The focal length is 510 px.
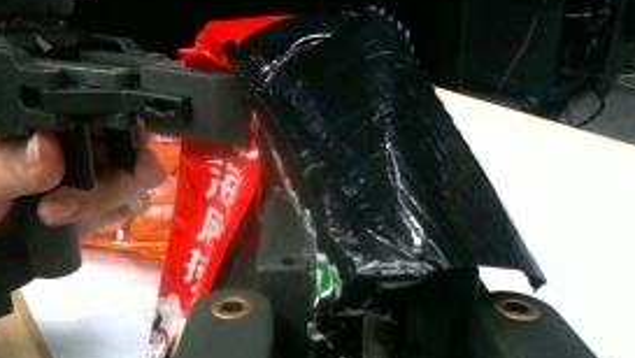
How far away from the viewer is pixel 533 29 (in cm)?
153.9

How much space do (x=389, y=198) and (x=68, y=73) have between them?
0.458ft

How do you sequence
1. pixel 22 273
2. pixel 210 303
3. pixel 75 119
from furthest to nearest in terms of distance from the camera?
1. pixel 22 273
2. pixel 75 119
3. pixel 210 303

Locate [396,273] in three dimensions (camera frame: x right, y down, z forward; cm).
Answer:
(1.1, 1.3, 6.8)

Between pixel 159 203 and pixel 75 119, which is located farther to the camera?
pixel 159 203

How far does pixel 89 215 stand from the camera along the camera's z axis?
219mm

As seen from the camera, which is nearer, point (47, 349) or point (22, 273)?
point (22, 273)

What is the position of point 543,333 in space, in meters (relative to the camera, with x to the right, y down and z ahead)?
(0.030, 0.021, 0.068)

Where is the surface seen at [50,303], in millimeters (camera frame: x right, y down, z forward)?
(-222, 103, 402)

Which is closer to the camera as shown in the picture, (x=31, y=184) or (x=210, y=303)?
(x=210, y=303)

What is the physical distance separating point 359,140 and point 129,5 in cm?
122.1

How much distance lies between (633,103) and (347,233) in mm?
2007

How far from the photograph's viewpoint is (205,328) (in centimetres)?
6.7

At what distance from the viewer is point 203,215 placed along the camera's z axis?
0.179 metres

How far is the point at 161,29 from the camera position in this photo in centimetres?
123.2

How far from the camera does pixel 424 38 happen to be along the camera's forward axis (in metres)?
1.645

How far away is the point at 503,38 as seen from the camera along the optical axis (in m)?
1.559

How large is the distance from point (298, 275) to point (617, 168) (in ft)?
1.522

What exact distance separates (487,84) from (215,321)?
169.8cm

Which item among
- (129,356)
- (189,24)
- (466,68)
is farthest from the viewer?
(466,68)

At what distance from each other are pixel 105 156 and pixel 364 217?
0.171 m

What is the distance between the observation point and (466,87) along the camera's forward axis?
5.434 ft

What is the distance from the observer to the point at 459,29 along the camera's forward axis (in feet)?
5.048
